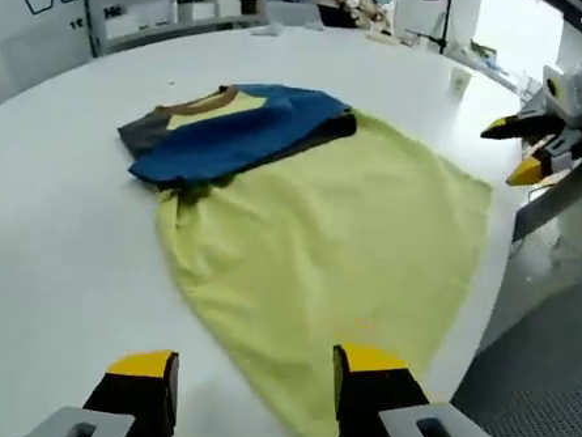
<question>Which is farther out, the garment near (322,237) or the spot at pixel (352,300)?</question>
<answer>The garment near (322,237)</answer>
<question>Which is farther out, the spot at pixel (183,287) or the spot at pixel (259,367)?</question>
<answer>The spot at pixel (183,287)</answer>
<question>Which is farther out, the spot at pixel (94,377) or the spot at pixel (453,73)?</question>
<answer>The spot at pixel (453,73)</answer>
<question>Which is farther out, the spot at pixel (432,134) or the spot at pixel (250,319)?</question>
<answer>The spot at pixel (432,134)</answer>
<question>how far is the garment near (322,237) from the spot at pixel (94,377) in real life
Measure in cm. A rough figure will do.</question>
<answer>20 cm</answer>
<question>Let me check the distance from the spot at pixel (432,134) to the spot at pixel (453,73). Measure in cm. A rough figure will do.</question>
<answer>48 cm</answer>
